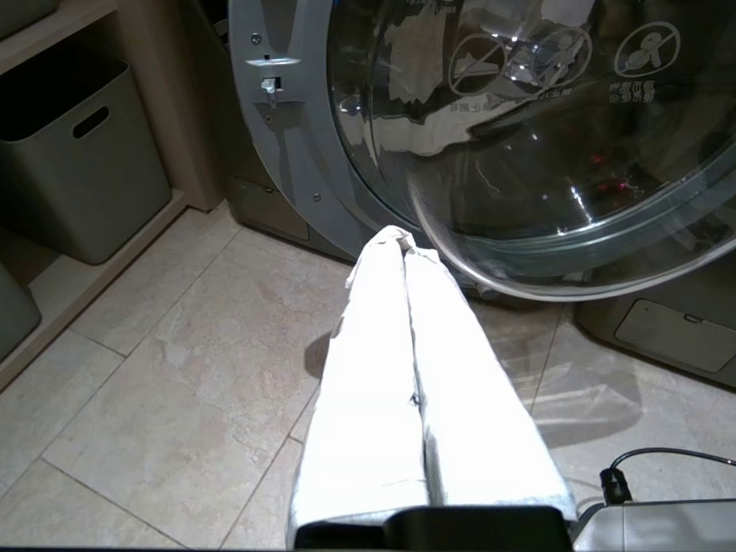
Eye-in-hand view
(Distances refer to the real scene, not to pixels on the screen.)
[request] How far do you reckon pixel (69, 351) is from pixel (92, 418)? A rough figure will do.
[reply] 6 inches
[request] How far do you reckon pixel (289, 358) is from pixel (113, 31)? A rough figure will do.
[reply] 25 inches
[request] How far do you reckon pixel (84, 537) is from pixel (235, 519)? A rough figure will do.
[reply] 9 inches
